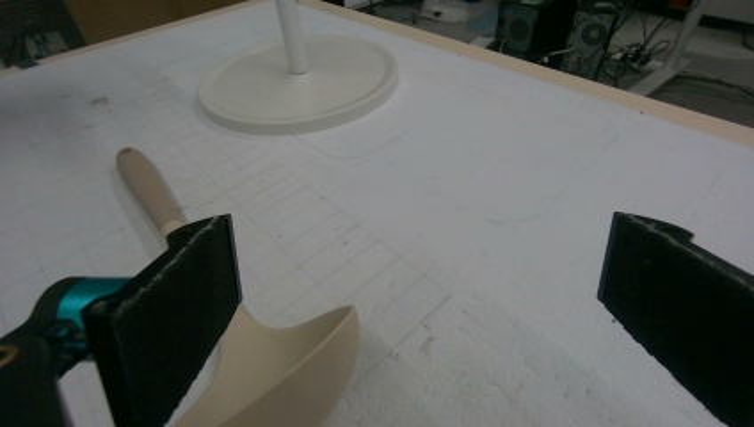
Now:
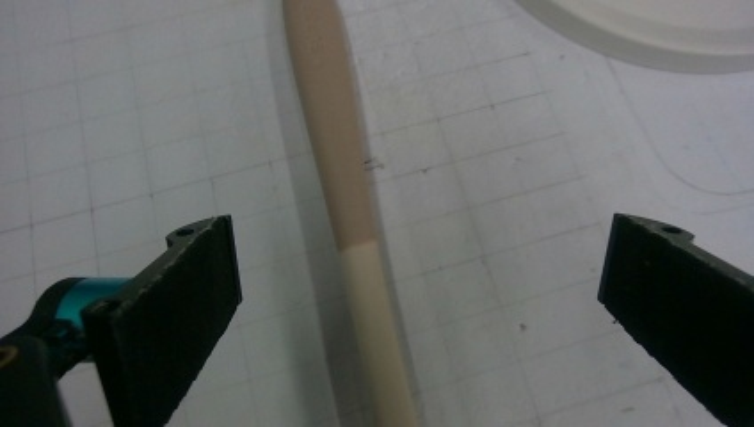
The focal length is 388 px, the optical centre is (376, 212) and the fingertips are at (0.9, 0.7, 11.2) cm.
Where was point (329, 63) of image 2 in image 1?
[145, 173]
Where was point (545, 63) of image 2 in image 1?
[263, 146]
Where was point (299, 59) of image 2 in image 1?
[128, 178]
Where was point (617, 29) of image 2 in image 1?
[288, 121]
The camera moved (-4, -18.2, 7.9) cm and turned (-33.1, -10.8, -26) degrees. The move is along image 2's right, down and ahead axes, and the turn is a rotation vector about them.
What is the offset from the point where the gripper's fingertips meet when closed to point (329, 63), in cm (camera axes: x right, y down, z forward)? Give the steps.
Same point in image 1: (145, 173)
Lens distortion: small
Without the rotation = (145, 173) rotated by (33.1, 10.8, 26) degrees = (281, -195)
Parallax in y = -195 - 63 = -258 px
Pixels from centre = -195 - 212 = -407 px
Depth = (focal length * move down - pixels from centre * move ahead) / parallax = (388 * (-18.2) - (-407) * 7.9) / (-258) = (-7061.6 - (-3215.3)) / (-258) = -3846.3 / (-258) = 14.9 cm
Right of the camera = (x - centre x) * depth / focal length = (329 - 376) * 14.9 / 388 = -1.8 cm
Down from the camera = (y - centre y) * depth / focal length = (63 - 212) * 14.9 / 388 = -5.7 cm
Offset = (right, down, depth) - fingertips = (-1.8, -5.7, 14.9) - (0.9, 0.7, 11.2) = (-2.7, -6.4, 3.7) cm
Would the fingertips close on that exact spot? no
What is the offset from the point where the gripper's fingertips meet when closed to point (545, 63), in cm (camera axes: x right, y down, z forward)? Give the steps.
Same point in image 1: (263, 146)
Lens distortion: small
Without the rotation = (263, 146) rotated by (33.1, 10.8, 26) degrees = (428, -178)
Parallax in y = -178 - 63 = -241 px
Pixels from centre = -178 - 212 = -390 px
Depth = (focal length * move down - pixels from centre * move ahead) / parallax = (388 * (-18.2) - (-390) * 7.9) / (-241) = (-7061.6 - (-3081)) / (-241) = -3980.6 / (-241) = 16.5 cm
Right of the camera = (x - centre x) * depth / focal length = (545 - 376) * 16.5 / 388 = 7.2 cm
Down from the camera = (y - centre y) * depth / focal length = (63 - 212) * 16.5 / 388 = -6.3 cm
Offset = (right, down, depth) - fingertips = (7.2, -6.3, 16.5) - (0.9, 0.7, 11.2) = (6.3, -7.0, 5.3) cm
Would the fingertips close on that exact spot? no
